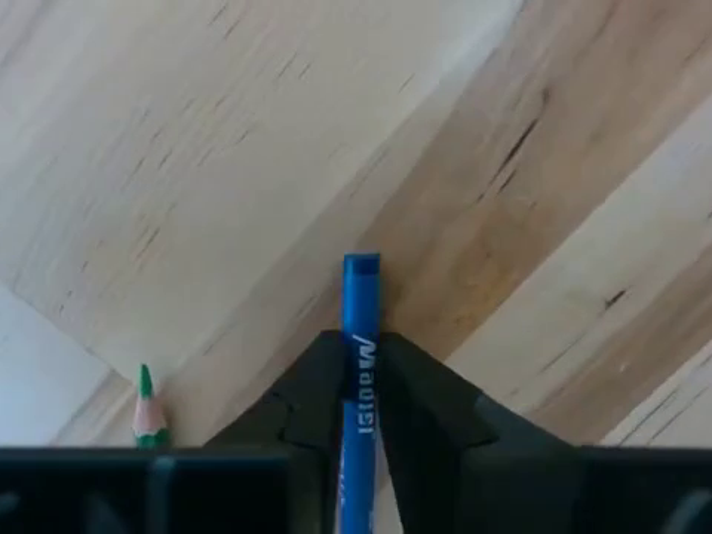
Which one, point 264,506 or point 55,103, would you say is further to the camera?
point 55,103

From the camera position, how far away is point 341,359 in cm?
8.7

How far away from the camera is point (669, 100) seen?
9.5 cm

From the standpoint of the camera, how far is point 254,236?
93 millimetres

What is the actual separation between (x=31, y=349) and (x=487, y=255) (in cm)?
9.5

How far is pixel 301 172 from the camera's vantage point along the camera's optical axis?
3.60 inches

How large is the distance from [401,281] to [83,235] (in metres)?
0.063

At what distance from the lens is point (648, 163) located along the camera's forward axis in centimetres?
9.8

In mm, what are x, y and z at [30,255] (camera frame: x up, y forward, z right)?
(2, 90, -64)

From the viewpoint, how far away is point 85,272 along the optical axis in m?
0.091

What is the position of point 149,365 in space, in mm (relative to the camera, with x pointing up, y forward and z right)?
(-20, 97, -43)

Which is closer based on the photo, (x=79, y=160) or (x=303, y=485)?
(x=303, y=485)

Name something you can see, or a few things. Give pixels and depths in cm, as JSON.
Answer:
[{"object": "blue crayon", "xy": [356, 389], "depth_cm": 9.7}]

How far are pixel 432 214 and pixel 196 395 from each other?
0.061 metres

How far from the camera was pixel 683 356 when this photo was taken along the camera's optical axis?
0.353 ft

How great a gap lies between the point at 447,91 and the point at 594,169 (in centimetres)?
3.3

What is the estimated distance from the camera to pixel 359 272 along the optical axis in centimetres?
9.2
